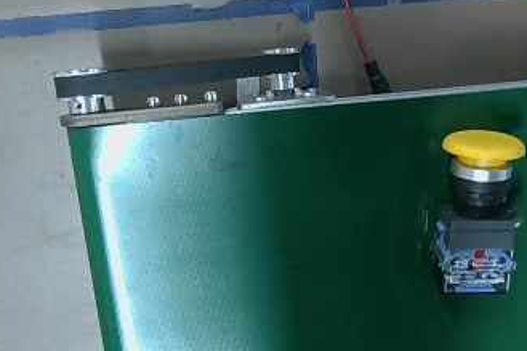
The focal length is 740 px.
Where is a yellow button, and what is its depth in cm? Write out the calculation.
Pixel: (484, 149)
Opposite edges: (444, 149), (524, 149)
Apparent size = 524 − 444 = 80 px
Physical size ≈ 3.8 cm
Depth = focal length × physical size / apparent size = 740 × 3.8 / 80 = 35.1 cm
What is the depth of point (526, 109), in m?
0.371
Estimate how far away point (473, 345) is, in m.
0.402
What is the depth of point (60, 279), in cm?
45.7
